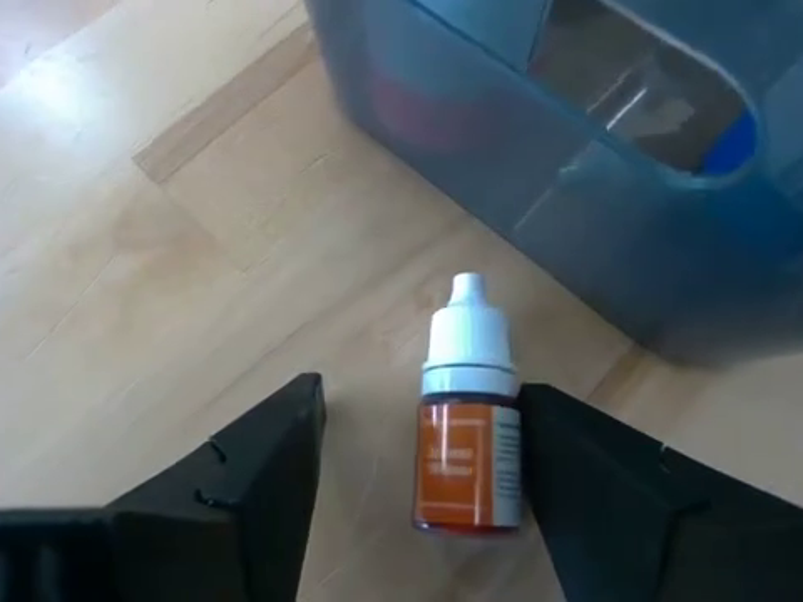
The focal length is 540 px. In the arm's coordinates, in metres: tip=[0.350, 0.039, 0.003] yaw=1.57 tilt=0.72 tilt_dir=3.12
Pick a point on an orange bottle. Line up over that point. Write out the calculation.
Orange bottle: pixel (467, 450)
Spot straight below the gripper: (421, 401)
Error right in the picture ≈ 0.007 m
Error up in the picture ≈ -0.011 m
Picture right, in the arm's axes = (cos(yaw), sin(yaw)) = (cos(1.57), sin(1.57)) = (0.001, 1.000)
Picture up, in the arm's axes = (-sin(yaw), cos(yaw)) = (-1.000, 0.001)
Move = error right · picture right + error up · picture up = 0.007 · (0.001, 1.000) + (-0.011) · (-1.000, 0.001) = (0.011, 0.007) m
Target = tip + move = (0.350, 0.039) + (0.011, 0.007) = (0.361, 0.046) m
Distance to move = √(0.011² + 0.007²) = 0.013 m
Lined up already (within 0.02 m)? 0.013 < 0.02, so yes
